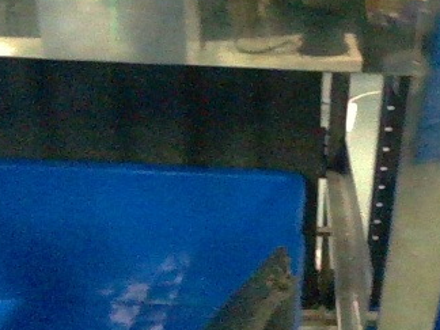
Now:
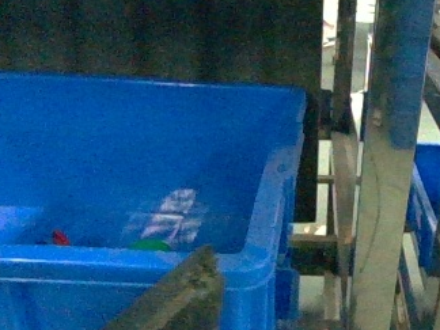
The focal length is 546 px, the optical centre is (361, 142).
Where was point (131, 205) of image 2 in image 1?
[113, 298]
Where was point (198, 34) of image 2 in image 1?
[187, 118]
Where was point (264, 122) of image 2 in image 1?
[259, 212]
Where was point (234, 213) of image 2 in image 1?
hidden
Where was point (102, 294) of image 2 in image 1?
out of view
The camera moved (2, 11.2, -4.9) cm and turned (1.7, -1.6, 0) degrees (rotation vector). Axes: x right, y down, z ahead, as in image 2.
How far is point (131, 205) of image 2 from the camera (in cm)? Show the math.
In image 1: (113, 298)
Lens distortion: small
With the camera's turn undone = (113, 298) rotated by (-1.7, 1.6, 0) degrees = (129, 314)
Parallax in y = 314 - 205 = 109 px
Pixels from centre = 314 - 142 = 172 px
Depth = (focal length * move down - pixels from centre * move ahead) / parallax = (546 * 11.2 - 172 * (-4.9)) / 109 = (6115.2 - (-842.8)) / 109 = 6958 / 109 = 63.8 cm
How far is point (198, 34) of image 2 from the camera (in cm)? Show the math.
In image 1: (187, 118)
Lens distortion: small
With the camera's turn undone = (187, 118) rotated by (-1.7, 1.6, 0) degrees = (204, 134)
Parallax in y = 134 - 34 = 100 px
Pixels from centre = 134 - 142 = -8 px
Depth = (focal length * move down - pixels from centre * move ahead) / parallax = (546 * 11.2 - (-8) * (-4.9)) / 100 = (6115.2 - 39.2) / 100 = 6076 / 100 = 60.8 cm
